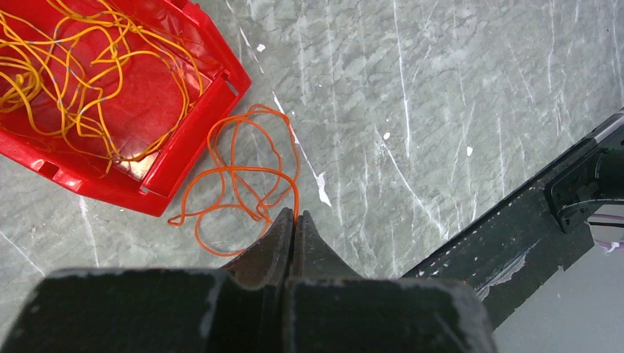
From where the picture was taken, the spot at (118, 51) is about 229 millimetres away.
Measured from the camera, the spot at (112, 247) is 235 millimetres away.
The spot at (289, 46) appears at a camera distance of 278 millimetres.
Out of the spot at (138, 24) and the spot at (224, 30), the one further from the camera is the spot at (224, 30).
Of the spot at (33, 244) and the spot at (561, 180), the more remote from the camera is the spot at (561, 180).
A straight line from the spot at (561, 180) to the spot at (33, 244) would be 530 millimetres long.
